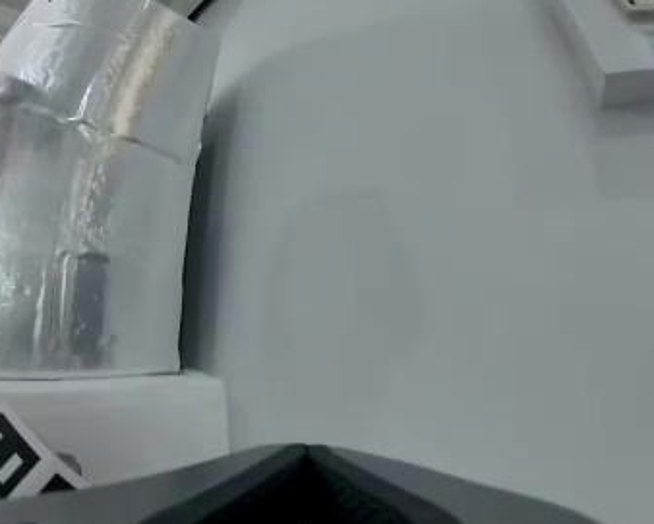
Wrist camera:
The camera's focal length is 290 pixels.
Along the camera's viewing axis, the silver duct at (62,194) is 11 in out.
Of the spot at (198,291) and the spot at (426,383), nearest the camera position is the spot at (426,383).
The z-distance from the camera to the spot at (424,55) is 14 in.
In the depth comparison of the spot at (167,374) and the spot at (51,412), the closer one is the spot at (51,412).
